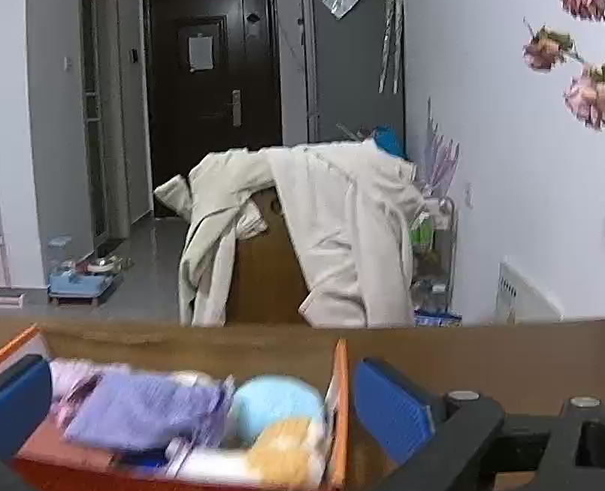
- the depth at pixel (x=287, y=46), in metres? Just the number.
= 4.61
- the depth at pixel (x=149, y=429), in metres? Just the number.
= 0.40
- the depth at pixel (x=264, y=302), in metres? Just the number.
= 1.25
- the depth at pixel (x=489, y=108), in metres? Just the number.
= 1.68
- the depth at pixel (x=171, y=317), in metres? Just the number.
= 2.74
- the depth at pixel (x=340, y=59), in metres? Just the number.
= 3.00
